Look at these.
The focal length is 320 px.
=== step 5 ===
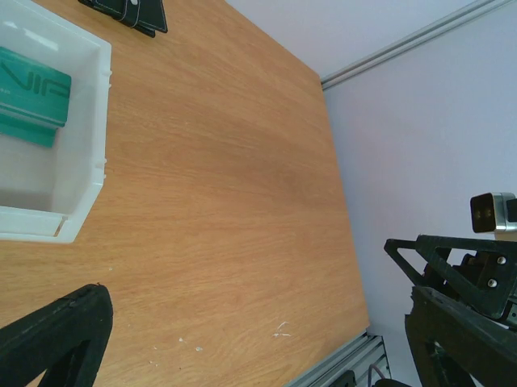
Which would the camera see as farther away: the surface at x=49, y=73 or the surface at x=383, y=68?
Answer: The surface at x=383, y=68 is farther.
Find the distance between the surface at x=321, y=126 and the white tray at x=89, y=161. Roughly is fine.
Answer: It comes to 69 centimeters.
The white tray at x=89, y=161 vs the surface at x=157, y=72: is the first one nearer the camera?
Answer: Yes.
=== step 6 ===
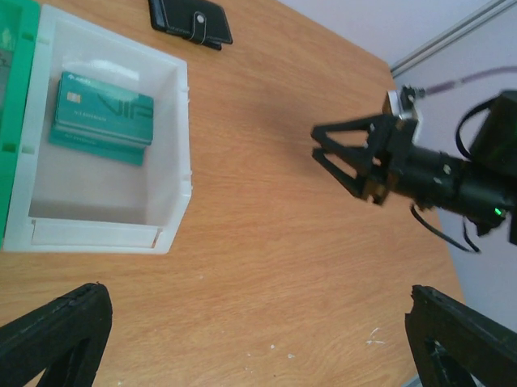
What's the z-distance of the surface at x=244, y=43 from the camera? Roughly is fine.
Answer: It's roughly 50 centimeters from the lens.
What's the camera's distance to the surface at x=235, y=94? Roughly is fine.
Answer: It's roughly 45 centimeters from the lens.
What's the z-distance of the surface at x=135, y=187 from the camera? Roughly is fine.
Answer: Close to 32 centimeters.
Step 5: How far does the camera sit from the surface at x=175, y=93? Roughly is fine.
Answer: 45 centimeters or so.
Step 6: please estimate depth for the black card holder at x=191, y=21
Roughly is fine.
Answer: Around 41 centimeters.
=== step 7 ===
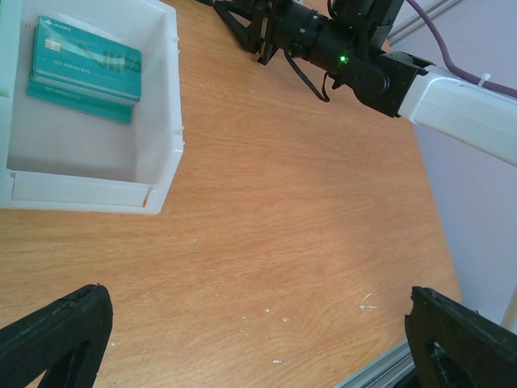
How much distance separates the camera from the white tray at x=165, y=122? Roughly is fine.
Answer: Looks like 26 centimeters.
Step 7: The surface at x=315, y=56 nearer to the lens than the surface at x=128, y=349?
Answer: No.
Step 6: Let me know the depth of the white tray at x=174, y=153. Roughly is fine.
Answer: Approximately 28 centimeters.
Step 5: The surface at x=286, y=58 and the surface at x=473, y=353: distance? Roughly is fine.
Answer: Approximately 81 centimeters.
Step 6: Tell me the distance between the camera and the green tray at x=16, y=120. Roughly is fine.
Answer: Around 20 centimeters.
